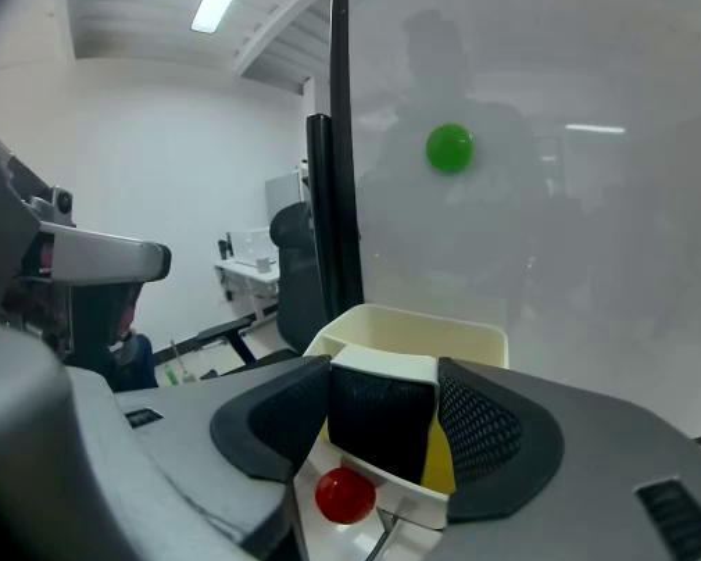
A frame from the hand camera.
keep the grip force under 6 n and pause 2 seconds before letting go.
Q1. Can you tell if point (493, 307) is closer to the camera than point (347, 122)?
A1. yes

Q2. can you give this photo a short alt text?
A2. gripper holding a black and white object by a whiteboard

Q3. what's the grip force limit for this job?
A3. the grip force should stay under 6 n.

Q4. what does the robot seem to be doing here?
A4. it seems to be moving a black and white object into or out of the cream holder on the board.

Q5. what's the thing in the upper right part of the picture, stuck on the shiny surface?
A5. it's a round green button that looks like a magnet.

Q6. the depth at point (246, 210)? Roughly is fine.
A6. about 2180 millimetres

